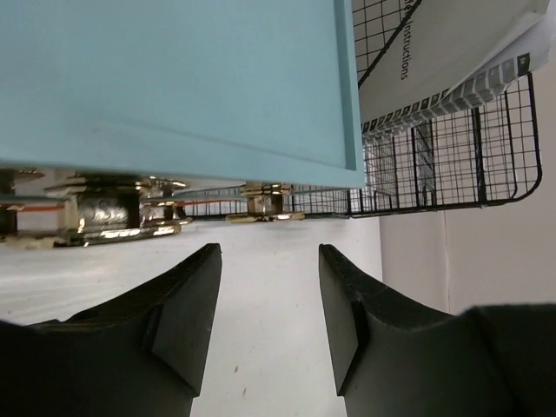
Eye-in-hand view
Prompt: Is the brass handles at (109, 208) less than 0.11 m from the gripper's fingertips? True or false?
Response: true

